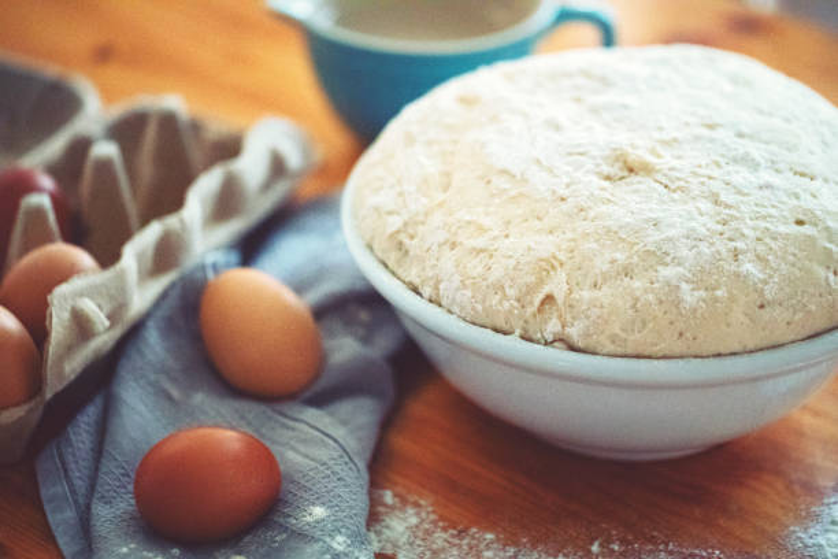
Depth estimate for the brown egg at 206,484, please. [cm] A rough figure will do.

approx. 45 centimeters

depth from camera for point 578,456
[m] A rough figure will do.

approx. 0.51 meters

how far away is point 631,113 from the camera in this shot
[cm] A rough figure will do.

approx. 50 centimeters

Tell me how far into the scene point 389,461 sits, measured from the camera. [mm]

approx. 516 millimeters

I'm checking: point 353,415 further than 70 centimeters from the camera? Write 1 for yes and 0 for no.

0

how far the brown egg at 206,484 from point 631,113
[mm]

approx. 226 millimeters

